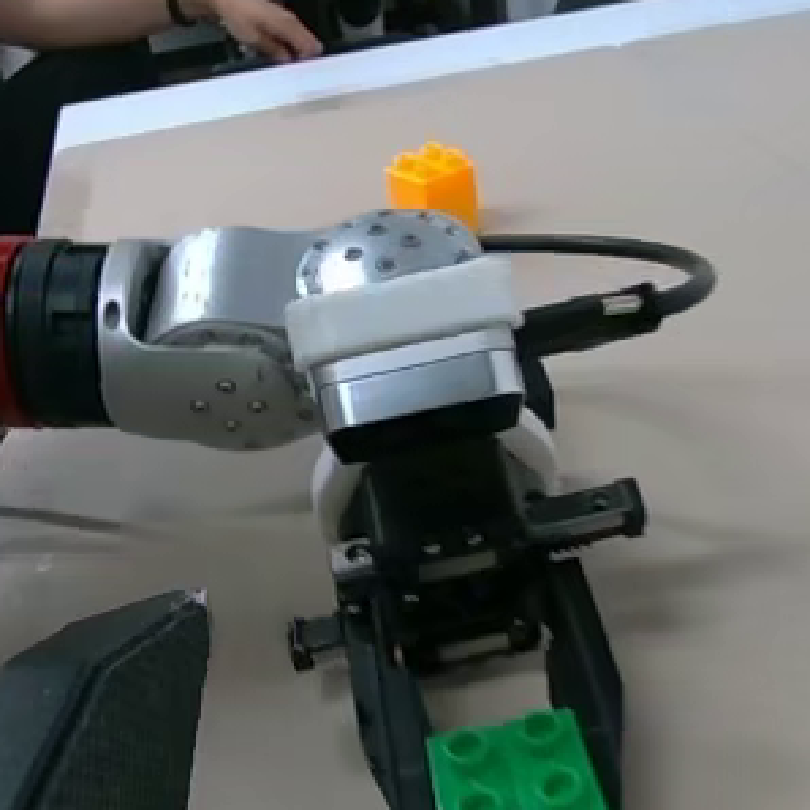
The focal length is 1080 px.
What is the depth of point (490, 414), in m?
0.247
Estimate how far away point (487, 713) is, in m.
0.290
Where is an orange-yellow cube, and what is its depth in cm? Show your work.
Position in the image: (433, 175)
Edges: (390, 168), (476, 192)
Size in pixels = √((476 − 390)² + (192 − 168)²) = 89 px
Physical size ≈ 4.3 cm
Depth = focal length × physical size / size in pixels = 1080 × 4.3 / 89 = 52.2 cm
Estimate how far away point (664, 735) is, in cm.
27.8
